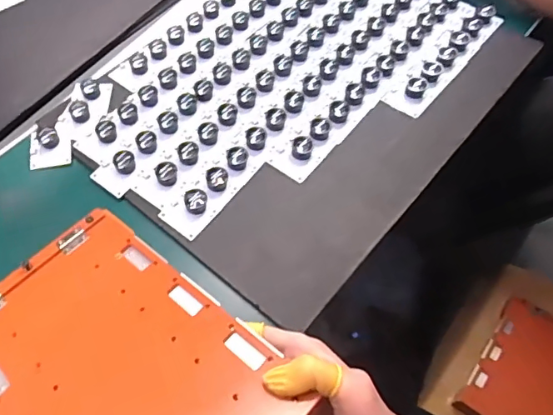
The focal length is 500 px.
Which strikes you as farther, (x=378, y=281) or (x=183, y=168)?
(x=378, y=281)

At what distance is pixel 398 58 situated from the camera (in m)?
0.608

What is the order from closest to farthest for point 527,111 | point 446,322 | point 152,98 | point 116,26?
point 152,98 < point 116,26 < point 527,111 < point 446,322

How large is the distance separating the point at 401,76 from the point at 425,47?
0.060 m

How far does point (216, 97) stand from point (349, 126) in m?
0.149

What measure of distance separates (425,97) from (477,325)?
0.616m

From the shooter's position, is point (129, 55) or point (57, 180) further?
point (129, 55)

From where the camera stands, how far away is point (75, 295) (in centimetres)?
37.1

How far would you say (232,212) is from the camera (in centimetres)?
47.7

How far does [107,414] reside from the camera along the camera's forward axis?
0.312 meters

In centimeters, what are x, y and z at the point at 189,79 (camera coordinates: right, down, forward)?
(-10.4, -14.9, 56.7)

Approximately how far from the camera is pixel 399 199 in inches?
19.76

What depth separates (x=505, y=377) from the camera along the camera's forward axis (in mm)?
954

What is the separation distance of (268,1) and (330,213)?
319 millimetres

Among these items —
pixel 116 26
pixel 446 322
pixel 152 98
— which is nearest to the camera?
pixel 152 98

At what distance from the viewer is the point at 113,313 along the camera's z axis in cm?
36.0

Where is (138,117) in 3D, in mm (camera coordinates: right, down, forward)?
(-154, -99, 529)

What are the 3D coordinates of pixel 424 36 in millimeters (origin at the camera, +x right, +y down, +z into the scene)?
(170, -205, 630)

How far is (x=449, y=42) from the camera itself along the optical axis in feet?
2.046

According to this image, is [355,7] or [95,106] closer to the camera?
[95,106]

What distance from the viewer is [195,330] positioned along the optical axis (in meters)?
0.349

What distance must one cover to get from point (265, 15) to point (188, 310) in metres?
0.427

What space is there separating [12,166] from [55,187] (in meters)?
0.056
